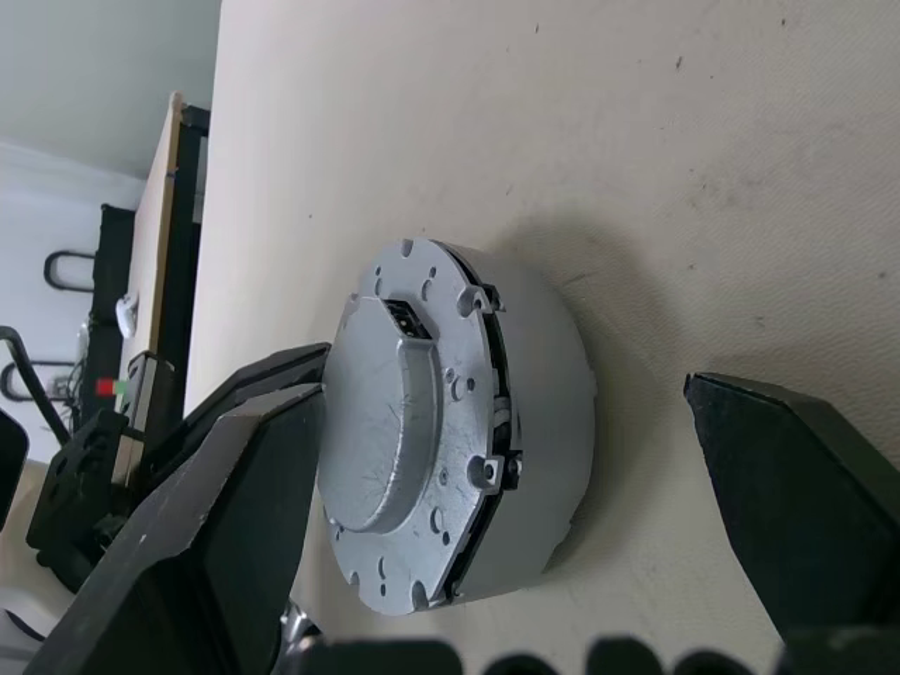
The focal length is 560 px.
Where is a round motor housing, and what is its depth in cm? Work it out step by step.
Location: (460, 387)
Edge pixels: (448, 603), (467, 249)
Size in pixels = sqrt((467 - 448)**2 + (603 - 249)**2) = 355 px
Actual size ~ 7.3 cm
Distance = focal length * actual size / size in pixels = 560 * 7.3 / 355 = 11.5 cm
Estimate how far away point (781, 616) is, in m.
0.075
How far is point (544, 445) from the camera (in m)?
0.104
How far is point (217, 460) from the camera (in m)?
0.069
